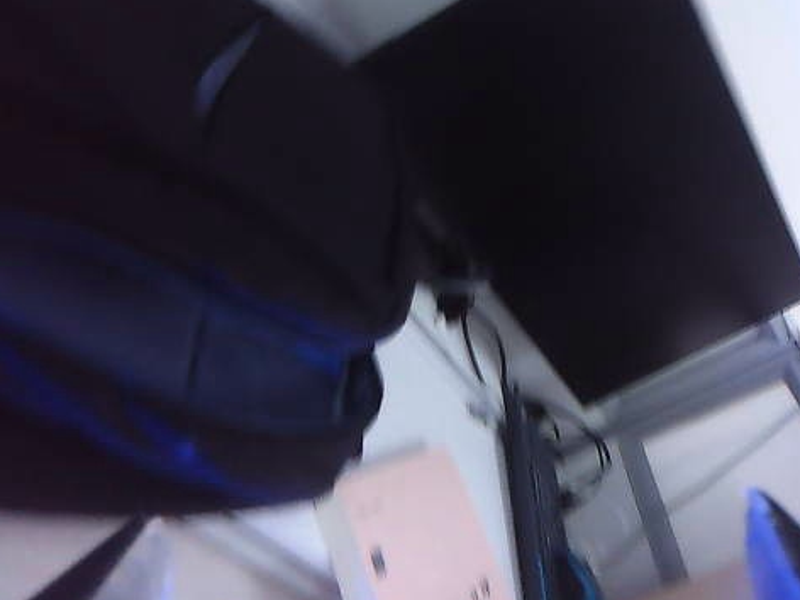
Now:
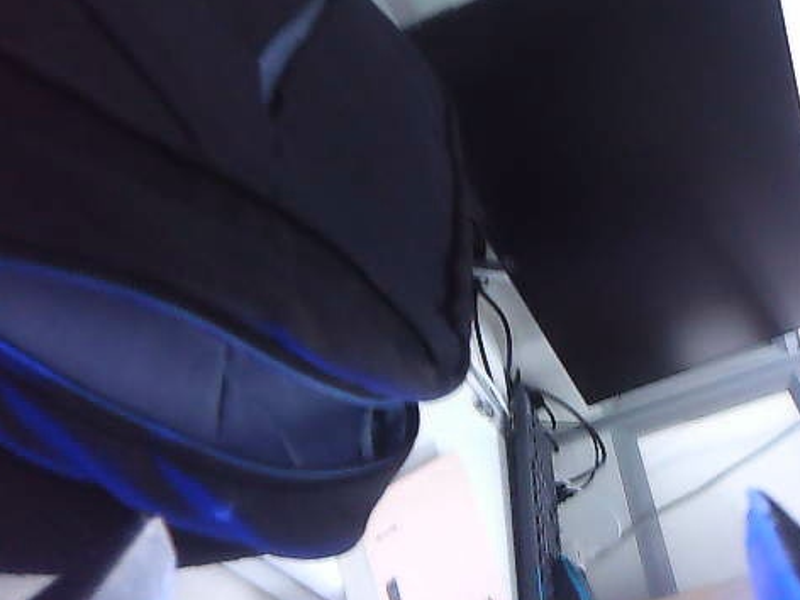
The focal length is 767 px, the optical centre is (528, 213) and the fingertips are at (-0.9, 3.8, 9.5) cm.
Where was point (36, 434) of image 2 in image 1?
[28, 385]
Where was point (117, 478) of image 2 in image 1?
[97, 421]
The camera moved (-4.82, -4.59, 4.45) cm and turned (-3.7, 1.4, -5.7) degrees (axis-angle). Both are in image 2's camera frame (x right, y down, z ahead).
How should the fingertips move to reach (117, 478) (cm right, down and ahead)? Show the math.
Match in image 1: (97, 421)
Lens distortion: small
Corrected for the turn = (97, 421) rotated by (3.7, -1.4, 5.7) degrees = (62, 327)
Shift in y = 327 - 478 = -151 px
Pixels from centre = 327 - 213 = 114 px
Depth = (focal length * move down - pixels from centre * move ahead) / shift = (767 * (-4.59) - 114 * 4.45) / (-151) = (-3520.53 - 507.3) / (-151) = -4027.83 / (-151) = 26.7 cm
Right of the camera = (x - centre x) * depth / focal length = (117 - 528) * 26.7 / 767 = -14.3 cm
Down from the camera = (y - centre y) * depth / focal length = (478 - 213) * 26.7 / 767 = 9.2 cm
Offset = (right, down, depth) - fingertips = (-14.3, 9.2, 26.7) - (-0.9, 3.8, 9.5) = (-13.4, 5.4, 17.2) cm
If I closed now, would that point be between the fingertips? no
